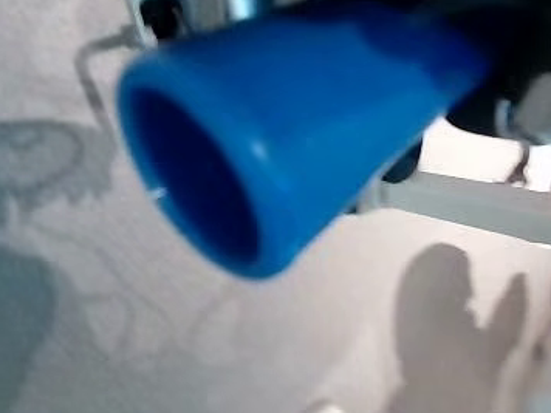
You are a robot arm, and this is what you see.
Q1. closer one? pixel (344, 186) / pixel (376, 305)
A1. pixel (344, 186)

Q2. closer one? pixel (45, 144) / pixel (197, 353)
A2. pixel (45, 144)

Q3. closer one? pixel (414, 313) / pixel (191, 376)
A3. pixel (191, 376)

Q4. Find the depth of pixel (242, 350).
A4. around 26.0 in

